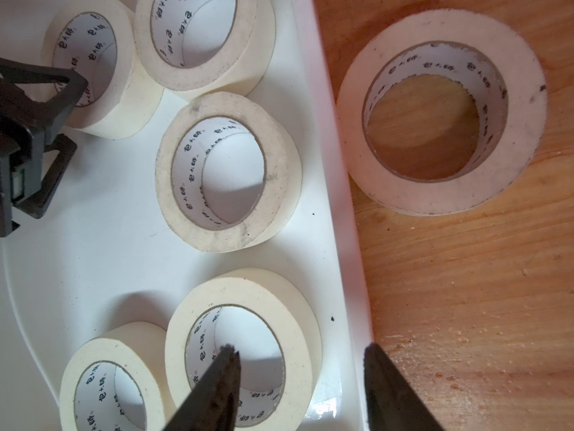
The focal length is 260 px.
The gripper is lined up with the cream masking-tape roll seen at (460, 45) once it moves 9.4 cm to the right and 10.0 cm up.
